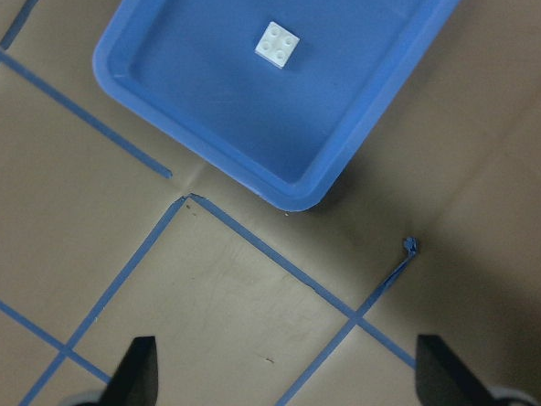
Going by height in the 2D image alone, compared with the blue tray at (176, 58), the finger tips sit lower.
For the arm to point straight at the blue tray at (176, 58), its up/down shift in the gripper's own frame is 15.9 cm up.
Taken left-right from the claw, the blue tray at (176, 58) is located 9.6 cm to the left.
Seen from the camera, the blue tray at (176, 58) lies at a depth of 43.9 cm.
